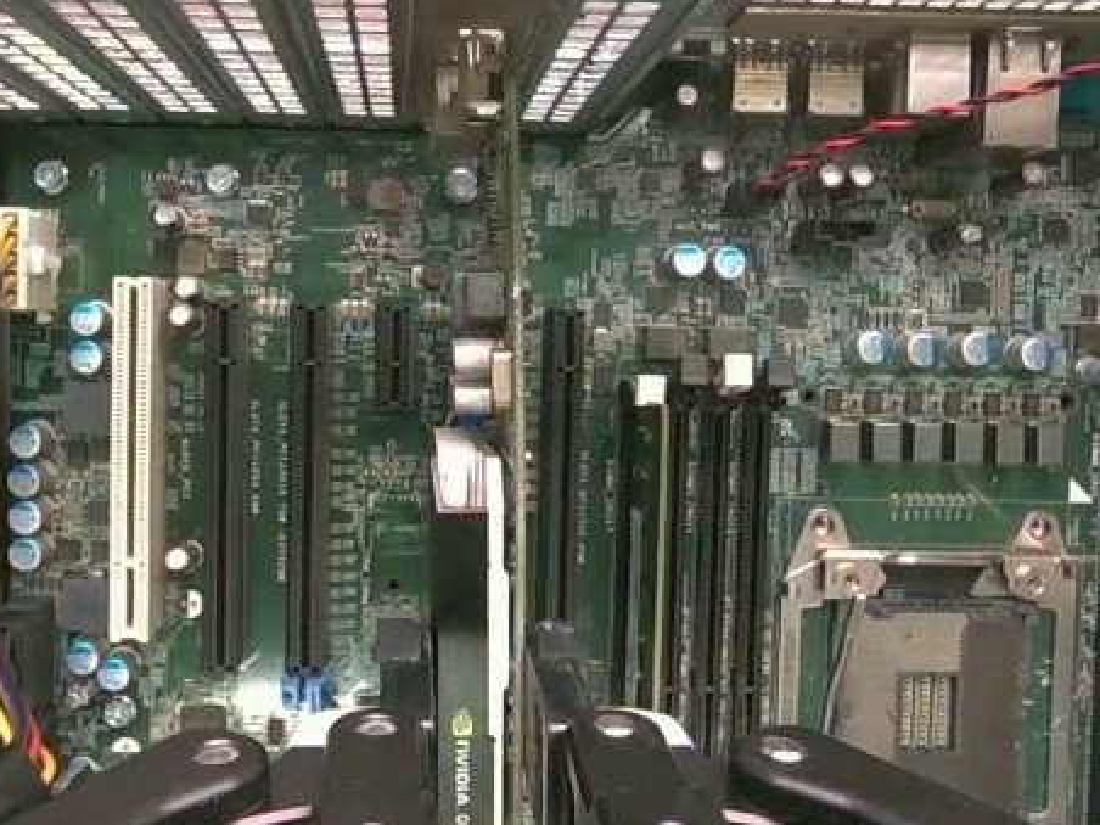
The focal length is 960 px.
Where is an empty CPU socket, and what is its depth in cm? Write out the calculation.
Position in the image: (925, 675)
Endpoints: (777, 651), (1073, 669)
Span in pixels = sqrt((1073 - 777)^2 + (669 - 651)^2) = 297 px
True span ≈ 7.7 cm
Depth = focal length * true span / span in pixels = 960 * 7.7 / 297 = 24.9 cm
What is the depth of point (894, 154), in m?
0.234
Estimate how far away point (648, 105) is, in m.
0.234
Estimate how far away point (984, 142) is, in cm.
20.9
